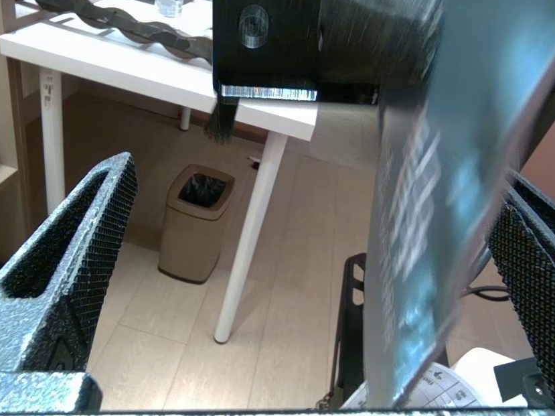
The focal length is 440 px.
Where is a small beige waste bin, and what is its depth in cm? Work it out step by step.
Pixel: (201, 187)
Endpoints: (181, 279), (206, 167)
Size in pixels = √((206 - 181)² + (279 - 167)²) = 115 px
Physical size ≈ 35.2 cm
Distance = focal length · physical size / size in pixels = 440 · 35.2 / 115 = 134.7 cm
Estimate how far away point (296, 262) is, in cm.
154.2
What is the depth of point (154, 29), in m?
0.832
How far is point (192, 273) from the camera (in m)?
1.319
